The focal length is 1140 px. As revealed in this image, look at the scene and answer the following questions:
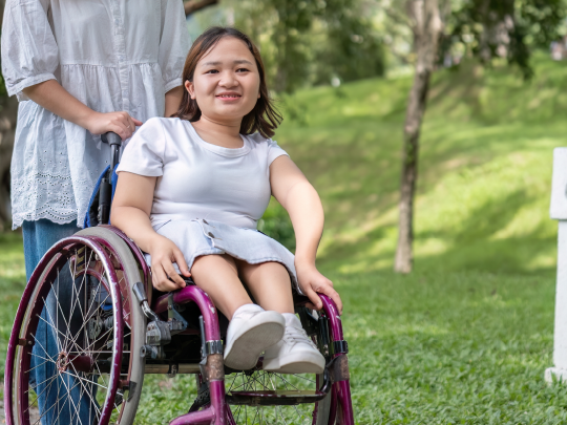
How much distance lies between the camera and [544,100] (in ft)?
76.8

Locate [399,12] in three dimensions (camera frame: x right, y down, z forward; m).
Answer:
(3.56, -6.17, 34.52)

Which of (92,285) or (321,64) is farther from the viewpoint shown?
(321,64)

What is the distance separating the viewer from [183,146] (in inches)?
124

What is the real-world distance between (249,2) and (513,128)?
7.50 metres

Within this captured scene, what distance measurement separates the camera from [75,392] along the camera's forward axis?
132 inches

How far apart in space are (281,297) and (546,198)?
14098 millimetres

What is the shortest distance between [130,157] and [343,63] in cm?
2863

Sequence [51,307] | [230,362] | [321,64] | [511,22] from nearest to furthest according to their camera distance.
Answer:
[230,362] < [51,307] < [511,22] < [321,64]

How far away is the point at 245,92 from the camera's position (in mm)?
3199

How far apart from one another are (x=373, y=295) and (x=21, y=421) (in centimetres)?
577

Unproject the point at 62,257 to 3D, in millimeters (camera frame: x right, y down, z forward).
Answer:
(-612, 123, 3234)

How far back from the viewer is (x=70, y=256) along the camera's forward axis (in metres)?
3.20

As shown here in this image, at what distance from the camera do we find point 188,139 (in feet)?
10.4

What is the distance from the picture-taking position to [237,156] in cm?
321

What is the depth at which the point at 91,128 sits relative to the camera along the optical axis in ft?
10.6

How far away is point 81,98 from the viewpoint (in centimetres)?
338

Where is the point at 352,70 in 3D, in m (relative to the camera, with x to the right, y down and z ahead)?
(2.06, -4.26, 33.89)

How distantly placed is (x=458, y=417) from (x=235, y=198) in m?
1.38

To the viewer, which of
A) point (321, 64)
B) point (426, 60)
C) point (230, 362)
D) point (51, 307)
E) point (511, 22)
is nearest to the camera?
point (230, 362)

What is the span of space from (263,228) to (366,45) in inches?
524

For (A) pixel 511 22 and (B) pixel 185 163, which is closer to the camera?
(B) pixel 185 163

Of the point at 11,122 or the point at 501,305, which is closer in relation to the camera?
the point at 501,305
